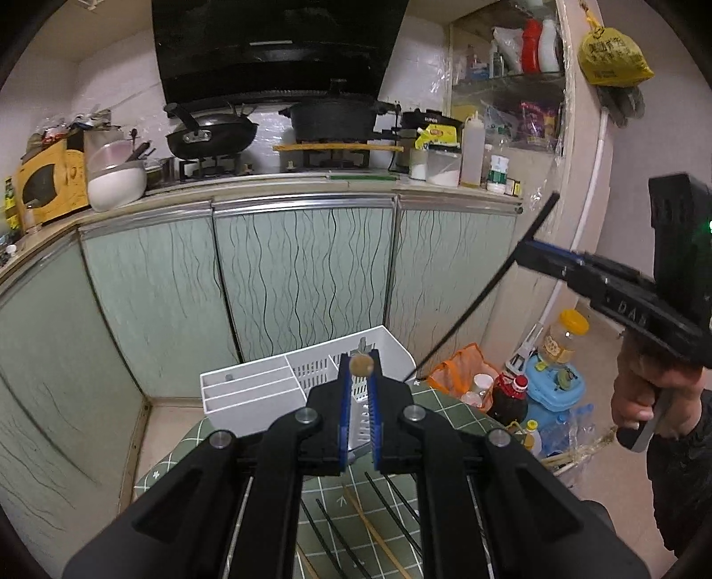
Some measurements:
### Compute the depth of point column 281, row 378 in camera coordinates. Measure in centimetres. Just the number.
27.8

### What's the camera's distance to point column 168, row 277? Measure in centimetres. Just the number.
59.7

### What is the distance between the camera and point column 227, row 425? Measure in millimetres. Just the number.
238

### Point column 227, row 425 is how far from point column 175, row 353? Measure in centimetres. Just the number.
64.5

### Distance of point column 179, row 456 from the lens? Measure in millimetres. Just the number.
313

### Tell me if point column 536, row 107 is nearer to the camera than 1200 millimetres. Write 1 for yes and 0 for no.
1

